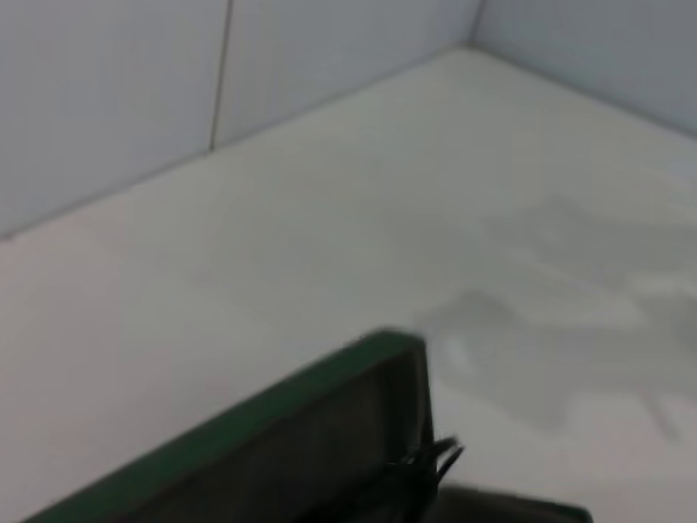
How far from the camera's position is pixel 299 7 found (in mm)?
461

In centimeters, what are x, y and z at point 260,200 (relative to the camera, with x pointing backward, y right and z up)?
(-42.5, -5.1, 3.5)

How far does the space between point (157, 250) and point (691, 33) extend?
0.512 meters

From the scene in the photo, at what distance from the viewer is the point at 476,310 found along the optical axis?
388mm

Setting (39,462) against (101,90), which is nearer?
(39,462)

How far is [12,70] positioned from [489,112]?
15.91 inches

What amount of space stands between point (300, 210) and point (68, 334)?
15.9 centimetres

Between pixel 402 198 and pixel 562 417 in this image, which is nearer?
pixel 562 417

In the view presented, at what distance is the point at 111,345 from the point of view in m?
0.309

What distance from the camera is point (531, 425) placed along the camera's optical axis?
1.077 feet

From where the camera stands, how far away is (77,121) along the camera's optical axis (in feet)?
1.146

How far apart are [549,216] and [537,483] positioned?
0.231 metres

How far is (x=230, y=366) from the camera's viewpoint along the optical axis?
314 mm

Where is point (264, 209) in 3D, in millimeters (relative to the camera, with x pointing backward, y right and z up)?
(-419, -48, 30)

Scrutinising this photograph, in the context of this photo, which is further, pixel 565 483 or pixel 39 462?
pixel 565 483

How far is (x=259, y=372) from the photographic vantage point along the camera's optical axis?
0.315 m

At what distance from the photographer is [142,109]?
383 millimetres
